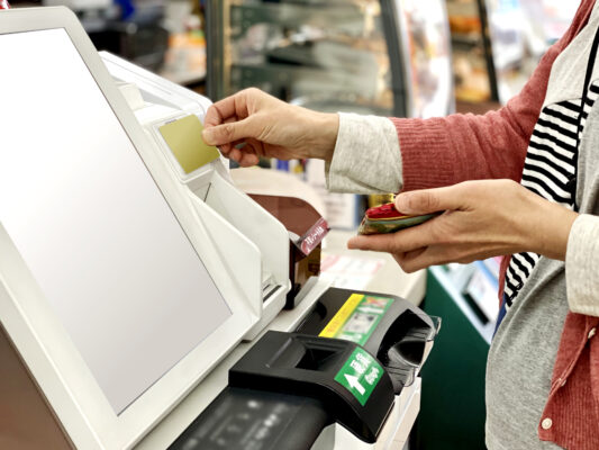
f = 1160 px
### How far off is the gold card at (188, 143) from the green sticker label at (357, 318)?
23.2 cm

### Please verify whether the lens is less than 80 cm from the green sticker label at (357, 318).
nope

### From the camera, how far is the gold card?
107.2 cm

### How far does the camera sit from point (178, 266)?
98.3 cm

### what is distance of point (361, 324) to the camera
109.0 cm

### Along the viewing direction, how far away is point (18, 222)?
84.9 cm

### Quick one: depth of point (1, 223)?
82.6 cm

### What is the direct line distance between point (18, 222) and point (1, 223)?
2.4 cm

